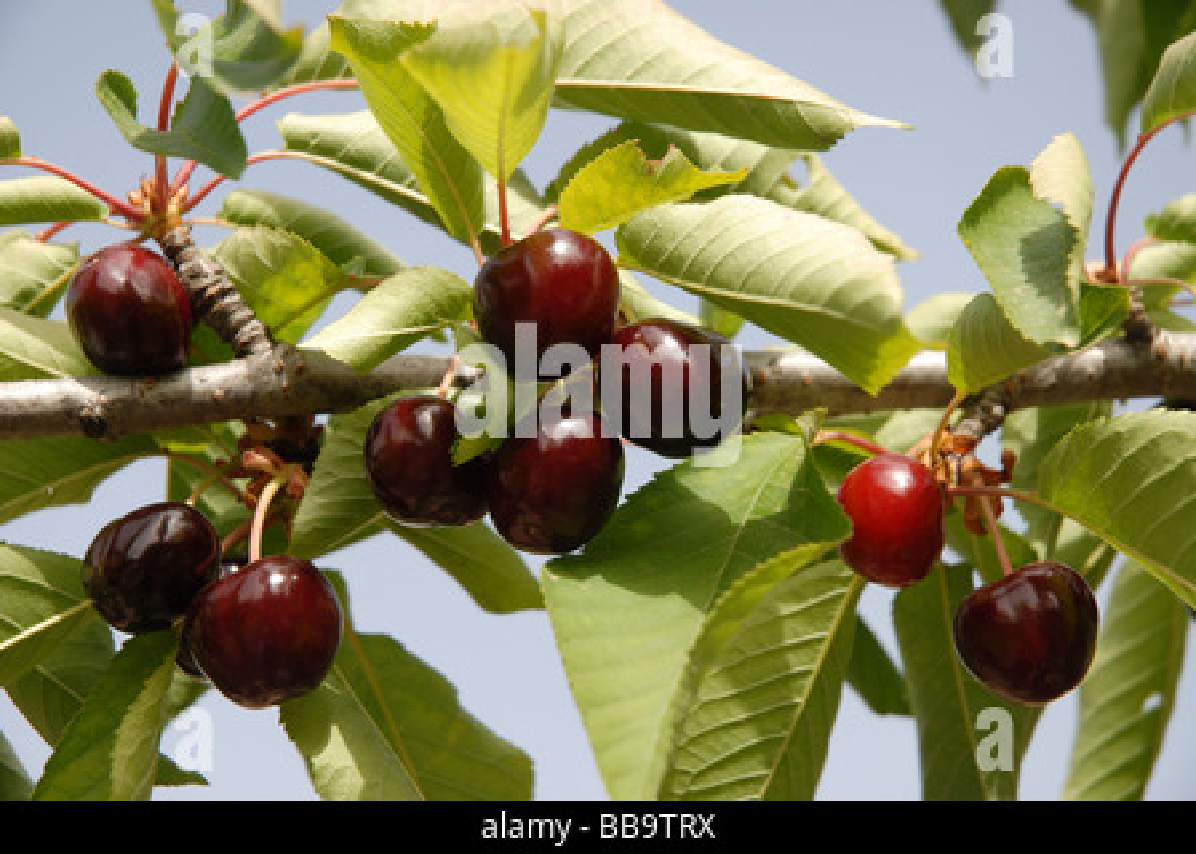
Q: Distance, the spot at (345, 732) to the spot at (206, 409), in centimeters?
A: About 6.1 centimeters.
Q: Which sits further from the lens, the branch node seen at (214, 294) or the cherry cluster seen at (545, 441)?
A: The branch node.
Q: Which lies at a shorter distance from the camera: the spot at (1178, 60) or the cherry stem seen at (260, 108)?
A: The spot at (1178, 60).
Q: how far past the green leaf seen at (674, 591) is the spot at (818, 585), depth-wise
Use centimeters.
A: About 5.5 centimeters.
